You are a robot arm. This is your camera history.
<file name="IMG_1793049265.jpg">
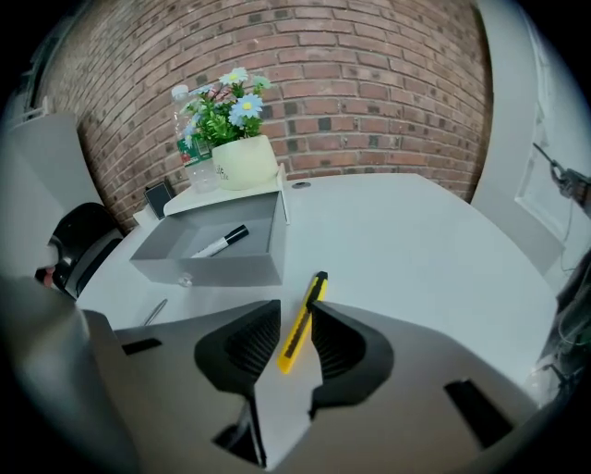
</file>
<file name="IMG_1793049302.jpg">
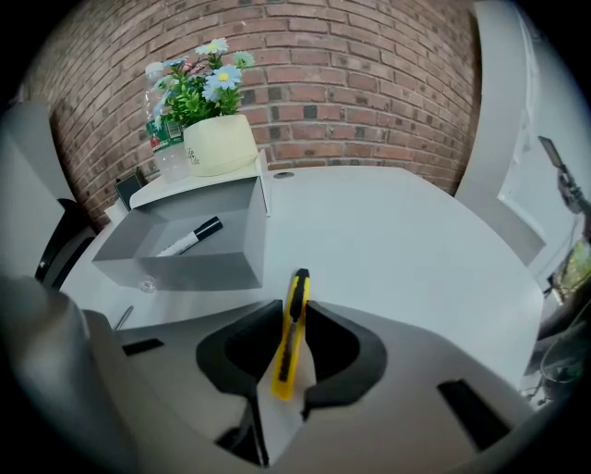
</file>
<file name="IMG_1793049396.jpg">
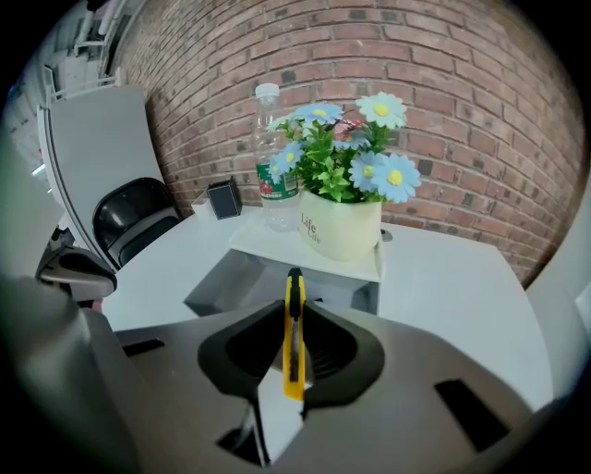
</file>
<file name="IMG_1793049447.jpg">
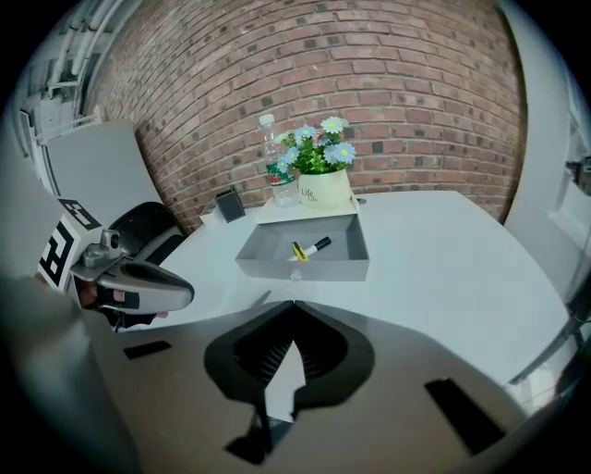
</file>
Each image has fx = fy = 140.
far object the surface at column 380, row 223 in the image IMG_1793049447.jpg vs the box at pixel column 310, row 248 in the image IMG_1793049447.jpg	surface at column 380, row 223 in the image IMG_1793049447.jpg
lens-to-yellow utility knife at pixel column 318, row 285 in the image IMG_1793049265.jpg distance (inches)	5.4
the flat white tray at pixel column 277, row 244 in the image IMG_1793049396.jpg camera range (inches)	8.8
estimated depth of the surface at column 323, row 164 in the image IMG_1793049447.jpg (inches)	9.7
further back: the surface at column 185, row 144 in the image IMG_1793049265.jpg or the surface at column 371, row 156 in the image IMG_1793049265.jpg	surface at column 371, row 156 in the image IMG_1793049265.jpg
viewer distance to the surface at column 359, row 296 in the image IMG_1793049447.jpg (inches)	8.0
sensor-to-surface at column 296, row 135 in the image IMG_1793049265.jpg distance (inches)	15.6
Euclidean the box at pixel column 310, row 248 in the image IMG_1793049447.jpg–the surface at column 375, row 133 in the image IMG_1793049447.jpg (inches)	18.5
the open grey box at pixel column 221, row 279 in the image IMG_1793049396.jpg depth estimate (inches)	8.4
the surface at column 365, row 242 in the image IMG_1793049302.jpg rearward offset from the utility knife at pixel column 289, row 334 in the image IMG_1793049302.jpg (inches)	2.3
